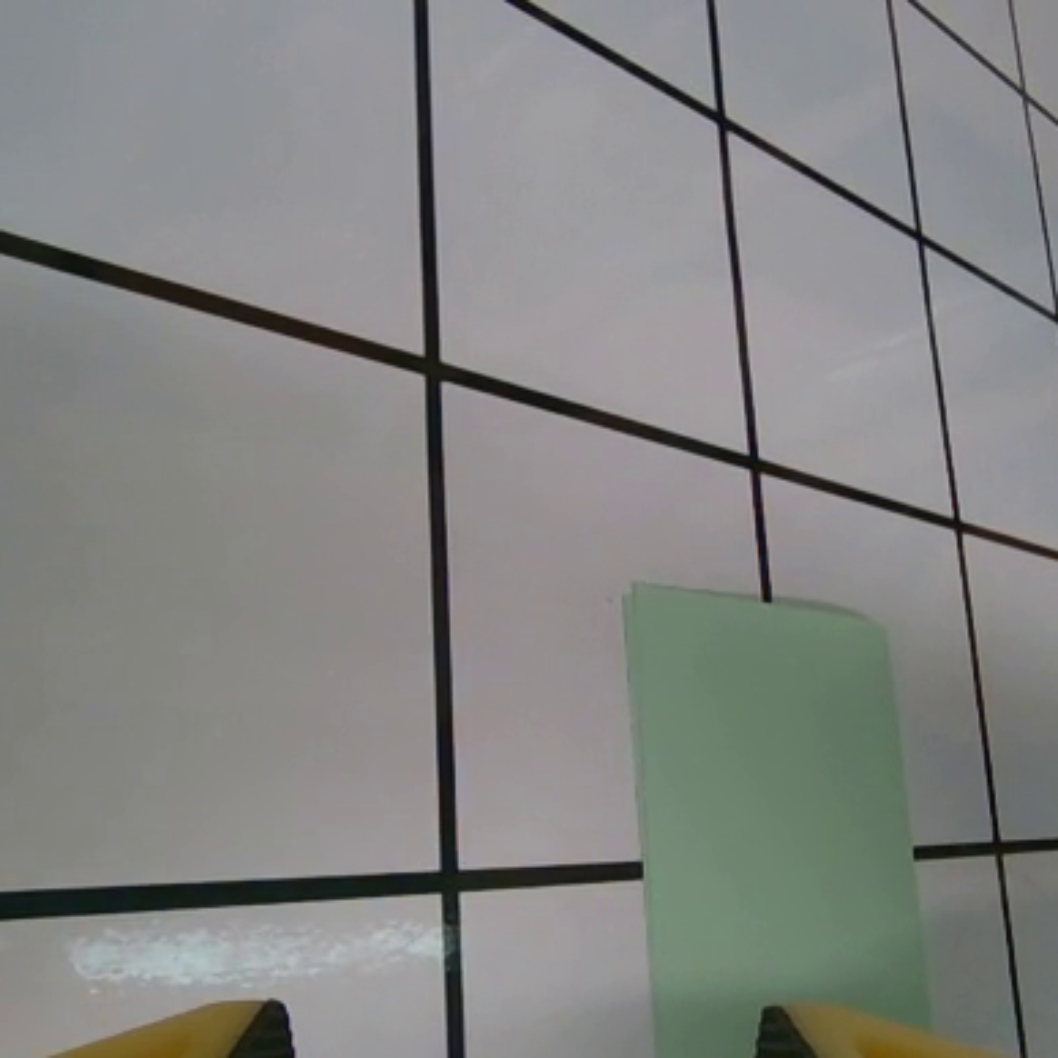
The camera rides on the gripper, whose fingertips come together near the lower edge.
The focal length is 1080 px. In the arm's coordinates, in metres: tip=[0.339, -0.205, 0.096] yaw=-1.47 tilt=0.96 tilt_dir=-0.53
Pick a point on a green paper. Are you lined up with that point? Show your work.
Green paper: pixel (778, 860)
Spot straight below the gripper: (143, 1009)
Gap right in the image: about 0.150 m
Gap up in the image: about 0.030 m
Image right, in the arm's axes = (cos(yaw), sin(yaw)) = (cos(-1.47), sin(-1.47)) = (0.101, -0.995)
Image up, in the arm's axes = (-sin(yaw), cos(yaw)) = (0.995, 0.101)
Move = gap right * image right + gap up * image up = 0.150 * (0.101, -0.995) + 0.030 * (0.995, 0.101) = (0.045, -0.146) m
New position = tip + move = (0.339, -0.205) + (0.045, -0.146) = (0.384, -0.351) m
Distance to move = sqrt(0.045^2 + (-0.146)^2) = 0.153 m
Lined up (within 0.02 m)? 0.153 >= 0.02, so no
